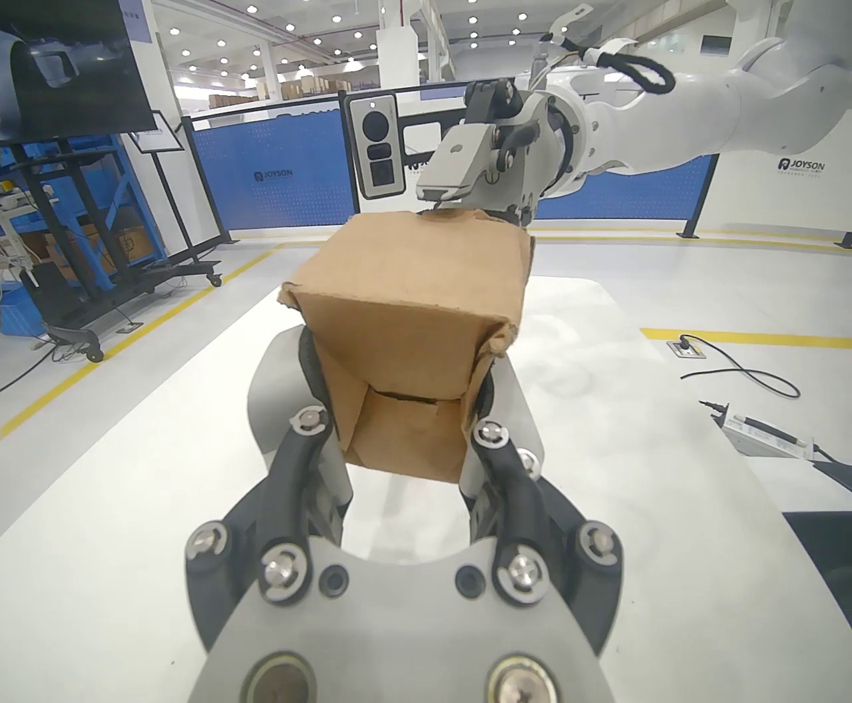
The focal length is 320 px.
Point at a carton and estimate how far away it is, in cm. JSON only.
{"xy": [413, 293], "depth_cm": 10.1}
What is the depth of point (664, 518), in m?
0.221
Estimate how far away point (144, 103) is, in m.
1.807
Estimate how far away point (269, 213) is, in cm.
310.1
